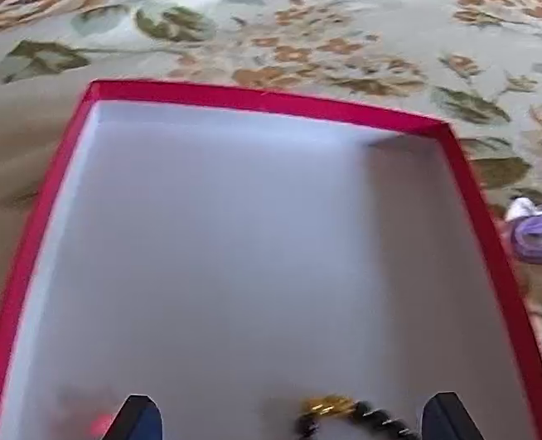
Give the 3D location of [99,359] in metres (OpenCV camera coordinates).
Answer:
(-0.068, 0.054, 0.188)

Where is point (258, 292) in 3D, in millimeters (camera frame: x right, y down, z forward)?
(-6, 31, 223)

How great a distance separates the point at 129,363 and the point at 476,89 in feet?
1.102

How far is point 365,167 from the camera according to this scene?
289mm

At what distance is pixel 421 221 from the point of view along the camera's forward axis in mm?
266

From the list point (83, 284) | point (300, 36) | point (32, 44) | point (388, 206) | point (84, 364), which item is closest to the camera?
point (84, 364)

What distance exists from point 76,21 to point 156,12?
0.225 feet

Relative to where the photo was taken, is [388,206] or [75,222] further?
[388,206]

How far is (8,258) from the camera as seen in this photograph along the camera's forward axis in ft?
0.730

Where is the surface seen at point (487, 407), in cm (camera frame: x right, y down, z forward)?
(9.3, 7.9, 19.4)

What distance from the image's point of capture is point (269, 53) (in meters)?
0.397

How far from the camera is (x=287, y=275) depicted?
23.1cm

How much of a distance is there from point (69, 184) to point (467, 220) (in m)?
0.206

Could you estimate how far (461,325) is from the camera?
0.223 metres

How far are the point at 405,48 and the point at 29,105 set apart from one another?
30.4 centimetres

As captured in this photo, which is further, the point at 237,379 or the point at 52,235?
the point at 52,235

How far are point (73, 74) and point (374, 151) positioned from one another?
0.717 ft

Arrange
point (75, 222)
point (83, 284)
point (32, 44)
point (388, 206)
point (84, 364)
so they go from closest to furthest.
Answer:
1. point (84, 364)
2. point (83, 284)
3. point (75, 222)
4. point (388, 206)
5. point (32, 44)

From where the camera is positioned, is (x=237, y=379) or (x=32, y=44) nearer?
(x=237, y=379)

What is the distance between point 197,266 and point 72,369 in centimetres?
7.3

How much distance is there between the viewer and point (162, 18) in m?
0.409

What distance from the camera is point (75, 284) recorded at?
21.0 cm

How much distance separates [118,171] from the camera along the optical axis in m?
0.259
